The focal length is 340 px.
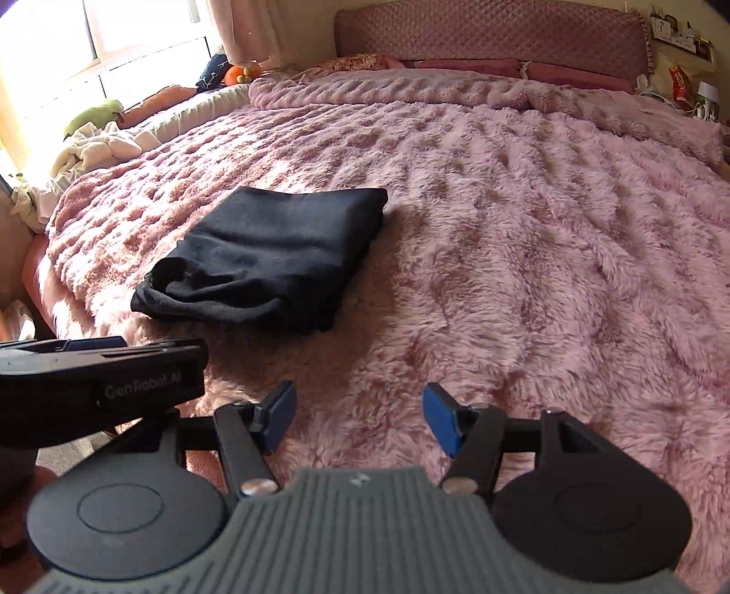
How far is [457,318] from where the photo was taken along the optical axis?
0.257 m

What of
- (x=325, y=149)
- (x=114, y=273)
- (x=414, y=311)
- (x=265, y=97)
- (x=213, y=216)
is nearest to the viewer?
(x=414, y=311)

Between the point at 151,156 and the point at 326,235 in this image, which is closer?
the point at 326,235

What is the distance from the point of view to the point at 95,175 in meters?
0.848

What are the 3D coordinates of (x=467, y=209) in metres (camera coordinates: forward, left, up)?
(0.356, -0.119, 0.106)

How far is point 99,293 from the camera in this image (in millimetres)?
396

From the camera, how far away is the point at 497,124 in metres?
0.564

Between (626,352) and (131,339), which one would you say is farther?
(131,339)

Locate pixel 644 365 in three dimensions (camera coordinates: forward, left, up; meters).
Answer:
(0.177, -0.202, -0.043)

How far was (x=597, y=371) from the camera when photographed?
0.189 metres

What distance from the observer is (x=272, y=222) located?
0.327 m

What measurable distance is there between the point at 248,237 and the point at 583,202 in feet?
1.226

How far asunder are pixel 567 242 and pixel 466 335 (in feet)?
0.502

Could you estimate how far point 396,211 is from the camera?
0.370 metres

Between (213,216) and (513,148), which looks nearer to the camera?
(213,216)

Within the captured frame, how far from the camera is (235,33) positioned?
129.5 cm

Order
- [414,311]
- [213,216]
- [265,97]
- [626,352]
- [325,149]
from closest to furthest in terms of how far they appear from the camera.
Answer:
1. [626,352]
2. [414,311]
3. [213,216]
4. [325,149]
5. [265,97]

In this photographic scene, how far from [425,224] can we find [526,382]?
0.665 feet

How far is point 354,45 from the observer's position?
1825mm

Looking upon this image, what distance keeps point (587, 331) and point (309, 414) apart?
21.0 centimetres

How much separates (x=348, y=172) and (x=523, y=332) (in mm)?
363

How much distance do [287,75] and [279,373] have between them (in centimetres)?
194.1

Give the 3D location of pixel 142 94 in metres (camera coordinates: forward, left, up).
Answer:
(1.529, 1.379, 1.335)
